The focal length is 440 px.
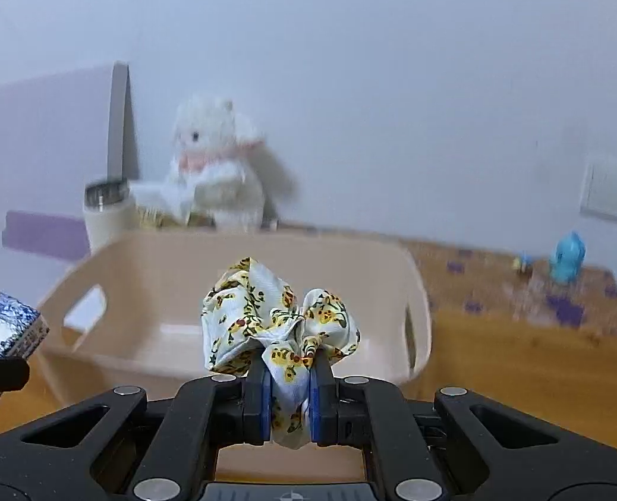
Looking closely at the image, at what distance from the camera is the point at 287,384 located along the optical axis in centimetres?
11.8

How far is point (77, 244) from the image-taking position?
31.40 inches

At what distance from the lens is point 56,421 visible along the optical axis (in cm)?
7.1

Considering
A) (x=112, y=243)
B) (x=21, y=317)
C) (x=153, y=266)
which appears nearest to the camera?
(x=21, y=317)

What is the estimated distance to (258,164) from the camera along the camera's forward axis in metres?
0.74

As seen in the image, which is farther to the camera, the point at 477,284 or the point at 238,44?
the point at 238,44

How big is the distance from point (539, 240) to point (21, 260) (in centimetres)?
105.4

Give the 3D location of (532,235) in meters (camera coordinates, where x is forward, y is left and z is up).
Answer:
(0.638, -0.354, 0.025)

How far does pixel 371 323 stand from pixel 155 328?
0.23m

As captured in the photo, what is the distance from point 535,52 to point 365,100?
0.27 m

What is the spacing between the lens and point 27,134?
2.560ft

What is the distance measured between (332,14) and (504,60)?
26.0 centimetres

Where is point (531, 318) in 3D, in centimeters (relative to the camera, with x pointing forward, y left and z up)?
(49.8, -27.8, -8.3)

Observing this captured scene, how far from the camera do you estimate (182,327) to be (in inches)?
18.59

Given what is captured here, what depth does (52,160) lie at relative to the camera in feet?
2.53

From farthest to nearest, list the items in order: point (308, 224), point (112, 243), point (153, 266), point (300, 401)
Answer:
point (308, 224) → point (153, 266) → point (112, 243) → point (300, 401)

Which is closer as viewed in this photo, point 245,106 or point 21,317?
point 21,317

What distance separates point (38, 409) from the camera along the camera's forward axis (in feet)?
1.16

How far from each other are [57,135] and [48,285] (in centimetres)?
33.4

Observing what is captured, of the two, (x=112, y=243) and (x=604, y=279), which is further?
(x=604, y=279)

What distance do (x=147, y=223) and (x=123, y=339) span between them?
218mm

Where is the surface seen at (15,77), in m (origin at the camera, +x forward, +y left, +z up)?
(0.815, 0.678, 0.410)

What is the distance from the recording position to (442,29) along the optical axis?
55.9 centimetres
